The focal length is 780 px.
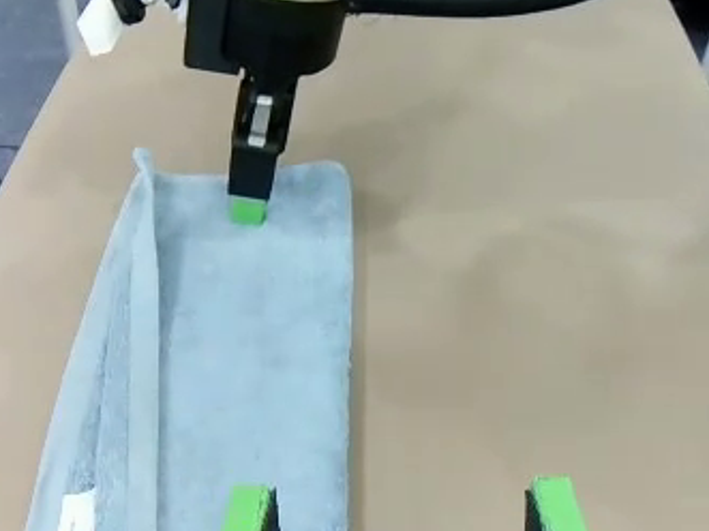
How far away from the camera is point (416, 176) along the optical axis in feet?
1.88

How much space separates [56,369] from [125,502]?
10.3 cm

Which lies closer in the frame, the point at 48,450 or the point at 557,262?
the point at 48,450

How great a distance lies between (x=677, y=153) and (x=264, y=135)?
1.170 ft

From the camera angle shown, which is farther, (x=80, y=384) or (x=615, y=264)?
(x=615, y=264)

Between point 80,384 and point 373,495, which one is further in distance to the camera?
point 80,384

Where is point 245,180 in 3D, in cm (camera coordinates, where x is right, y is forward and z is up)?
(-6.8, 47.9, 5.3)

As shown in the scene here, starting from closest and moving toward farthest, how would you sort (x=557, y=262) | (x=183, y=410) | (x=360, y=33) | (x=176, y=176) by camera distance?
(x=183, y=410) → (x=557, y=262) → (x=176, y=176) → (x=360, y=33)

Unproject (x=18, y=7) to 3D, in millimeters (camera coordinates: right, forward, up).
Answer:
(-1189, 2474, 918)

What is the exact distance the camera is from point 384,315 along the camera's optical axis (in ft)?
1.60

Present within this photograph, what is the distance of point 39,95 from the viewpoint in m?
2.13

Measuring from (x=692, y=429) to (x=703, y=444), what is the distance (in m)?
0.01

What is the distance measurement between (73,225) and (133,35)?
0.25m

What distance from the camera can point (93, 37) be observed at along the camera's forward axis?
421 millimetres

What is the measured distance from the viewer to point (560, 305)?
1.627 ft

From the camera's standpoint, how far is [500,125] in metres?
0.62

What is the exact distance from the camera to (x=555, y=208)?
0.56 metres

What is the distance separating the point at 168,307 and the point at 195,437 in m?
0.10

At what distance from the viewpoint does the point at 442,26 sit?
0.72 metres

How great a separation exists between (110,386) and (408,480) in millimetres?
183

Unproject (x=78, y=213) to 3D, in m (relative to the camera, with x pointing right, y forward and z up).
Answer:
(-0.201, 0.541, 0.040)

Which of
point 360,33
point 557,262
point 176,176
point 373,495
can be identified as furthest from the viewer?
point 360,33

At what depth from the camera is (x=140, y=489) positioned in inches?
15.69
